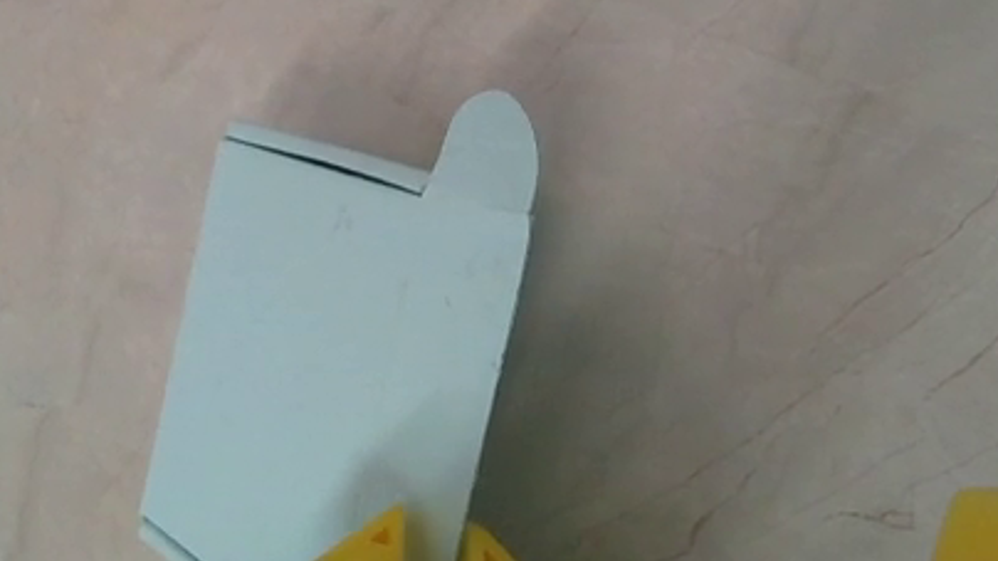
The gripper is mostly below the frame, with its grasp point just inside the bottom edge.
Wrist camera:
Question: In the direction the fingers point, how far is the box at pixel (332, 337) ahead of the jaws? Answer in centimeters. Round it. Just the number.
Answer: 18

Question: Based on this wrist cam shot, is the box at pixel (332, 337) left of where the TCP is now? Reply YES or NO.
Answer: YES

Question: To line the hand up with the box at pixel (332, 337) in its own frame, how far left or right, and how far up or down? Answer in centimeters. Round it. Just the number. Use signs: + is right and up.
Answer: [-3, -10]

